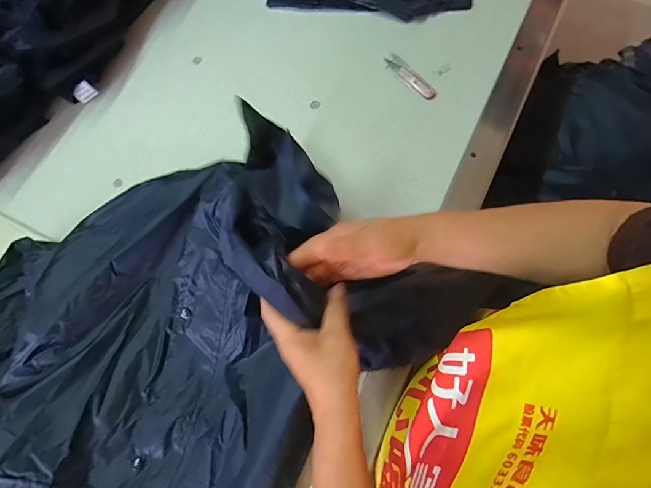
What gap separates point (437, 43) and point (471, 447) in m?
0.57

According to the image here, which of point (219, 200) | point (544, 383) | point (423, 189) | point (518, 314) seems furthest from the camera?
point (423, 189)

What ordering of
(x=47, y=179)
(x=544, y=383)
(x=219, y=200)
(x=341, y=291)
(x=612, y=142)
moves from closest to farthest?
(x=544, y=383), (x=341, y=291), (x=219, y=200), (x=47, y=179), (x=612, y=142)

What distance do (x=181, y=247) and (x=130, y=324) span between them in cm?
12.7

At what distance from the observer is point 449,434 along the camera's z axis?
0.27 metres

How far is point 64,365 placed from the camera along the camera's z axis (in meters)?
0.47

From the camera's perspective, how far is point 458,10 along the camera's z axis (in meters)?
0.61

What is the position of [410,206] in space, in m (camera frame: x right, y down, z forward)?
(0.123, -0.054, 0.541)

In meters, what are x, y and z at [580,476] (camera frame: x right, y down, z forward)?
(0.125, 0.113, 0.183)

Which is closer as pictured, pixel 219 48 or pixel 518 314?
pixel 518 314

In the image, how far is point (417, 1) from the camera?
600 millimetres

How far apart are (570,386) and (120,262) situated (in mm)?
465

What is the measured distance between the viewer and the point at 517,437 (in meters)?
0.23

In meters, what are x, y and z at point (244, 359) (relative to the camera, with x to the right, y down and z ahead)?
(-0.100, 0.143, 0.471)

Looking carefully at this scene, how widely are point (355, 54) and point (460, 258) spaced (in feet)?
1.34

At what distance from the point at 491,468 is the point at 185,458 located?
377 mm

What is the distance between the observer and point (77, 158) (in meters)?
0.61

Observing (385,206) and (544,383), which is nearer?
(544,383)

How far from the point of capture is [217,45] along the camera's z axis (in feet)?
2.05

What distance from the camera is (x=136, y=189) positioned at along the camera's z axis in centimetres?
49.7

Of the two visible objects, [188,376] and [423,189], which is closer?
[188,376]

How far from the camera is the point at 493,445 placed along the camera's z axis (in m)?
0.23

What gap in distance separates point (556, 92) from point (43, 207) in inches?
40.70
